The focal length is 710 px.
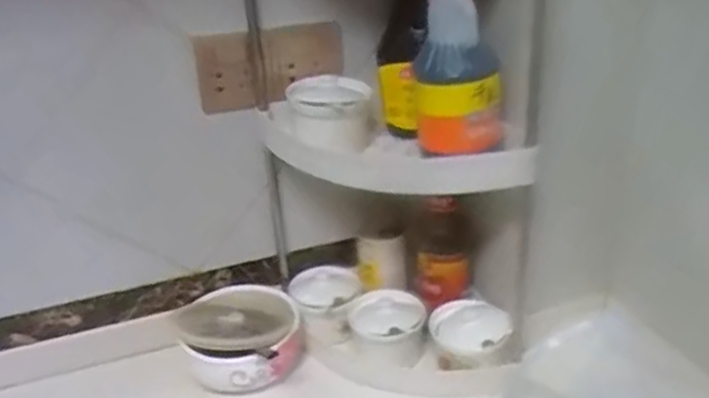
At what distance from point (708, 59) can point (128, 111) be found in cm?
72.4

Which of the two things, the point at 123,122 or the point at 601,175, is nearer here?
the point at 601,175

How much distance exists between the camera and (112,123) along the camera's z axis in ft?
3.174

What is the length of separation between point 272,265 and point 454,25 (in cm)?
44.0

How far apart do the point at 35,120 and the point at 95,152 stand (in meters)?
0.123

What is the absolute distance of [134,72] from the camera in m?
0.941

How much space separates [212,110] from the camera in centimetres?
84.8

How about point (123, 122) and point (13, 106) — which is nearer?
point (13, 106)

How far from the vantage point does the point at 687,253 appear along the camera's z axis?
2.729ft

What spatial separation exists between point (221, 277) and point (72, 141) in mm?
267

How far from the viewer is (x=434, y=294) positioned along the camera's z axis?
3.005 ft

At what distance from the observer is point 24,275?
1.091 metres

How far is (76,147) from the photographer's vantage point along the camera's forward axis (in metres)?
0.954

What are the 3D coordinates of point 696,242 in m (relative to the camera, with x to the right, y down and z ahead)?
(0.399, 0.051, 0.827)

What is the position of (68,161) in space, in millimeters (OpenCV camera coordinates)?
(-384, -50, 953)

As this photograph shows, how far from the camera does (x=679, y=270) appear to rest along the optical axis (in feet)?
2.746

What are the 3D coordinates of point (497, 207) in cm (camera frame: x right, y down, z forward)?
(17.3, 1.1, 85.9)

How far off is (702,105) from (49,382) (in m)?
0.876

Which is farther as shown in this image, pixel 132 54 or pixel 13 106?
pixel 132 54

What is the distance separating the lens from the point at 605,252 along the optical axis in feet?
2.827

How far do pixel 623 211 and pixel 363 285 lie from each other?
353mm
